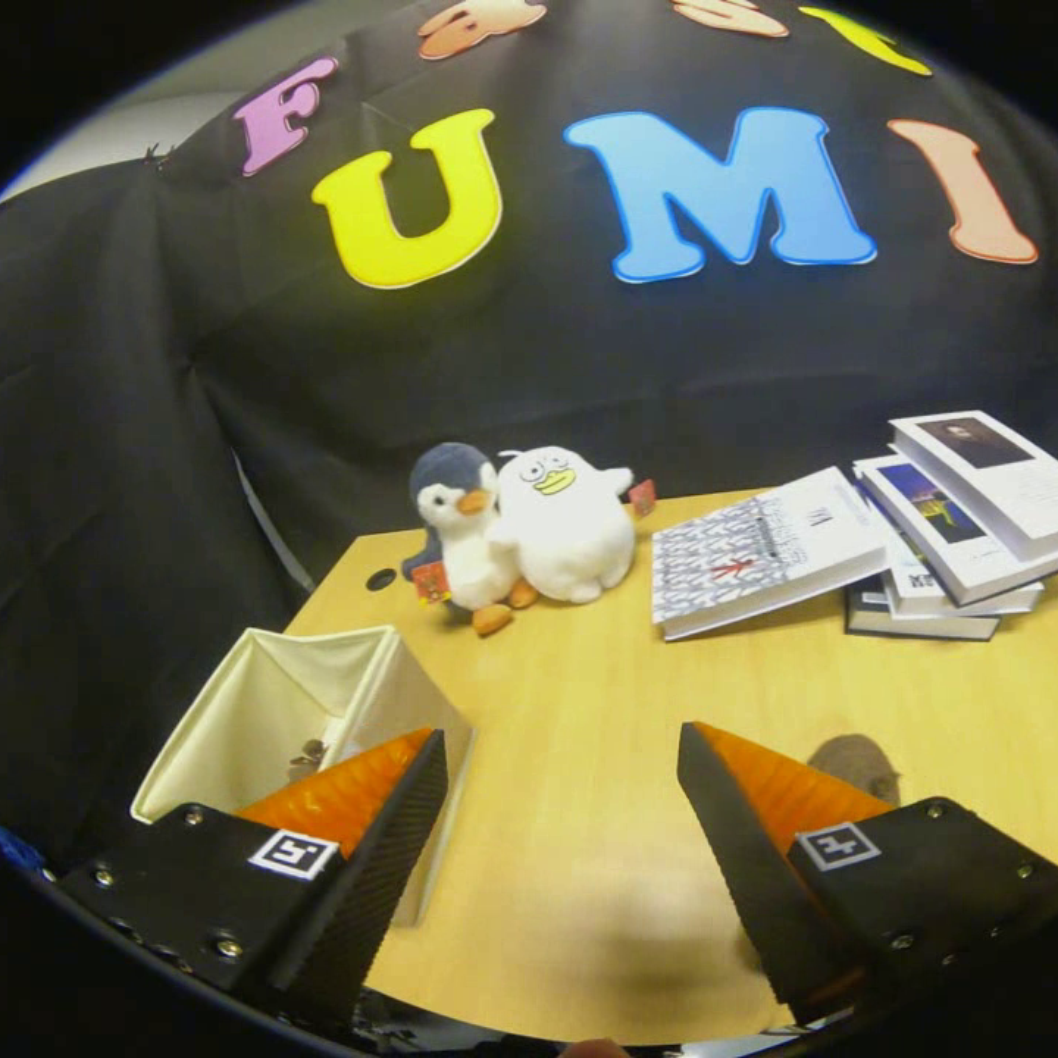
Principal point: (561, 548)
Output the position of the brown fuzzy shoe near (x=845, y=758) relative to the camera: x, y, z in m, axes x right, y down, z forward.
(0.196, 0.167, 0.260)
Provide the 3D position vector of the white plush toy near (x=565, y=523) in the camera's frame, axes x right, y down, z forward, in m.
(0.004, -0.030, 0.525)
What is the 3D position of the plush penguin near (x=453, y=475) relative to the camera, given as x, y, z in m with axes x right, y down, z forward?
(-0.116, -0.089, 0.505)
